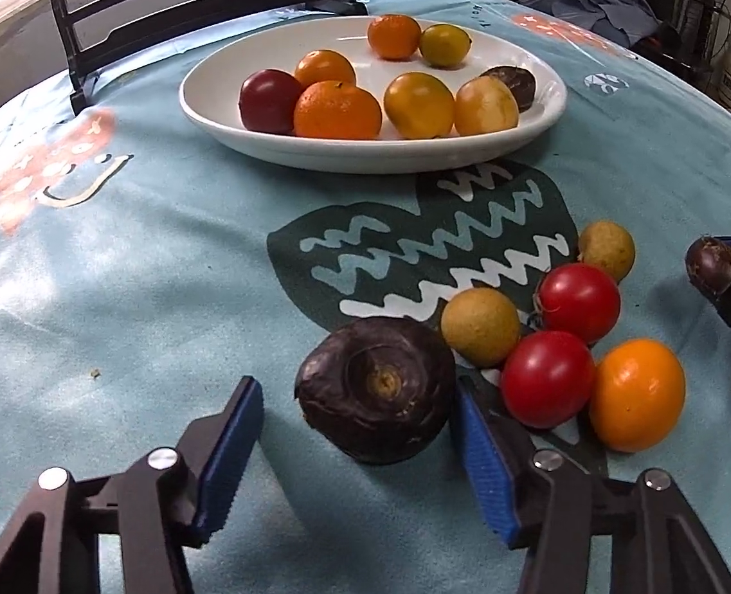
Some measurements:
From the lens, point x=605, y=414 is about 0.099 meters away.
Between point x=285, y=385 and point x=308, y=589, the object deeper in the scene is point x=285, y=385.
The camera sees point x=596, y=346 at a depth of 0.135 meters.
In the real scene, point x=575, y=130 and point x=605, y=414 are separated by 0.207 meters, point to point.
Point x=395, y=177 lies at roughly 0.187 meters from the camera.
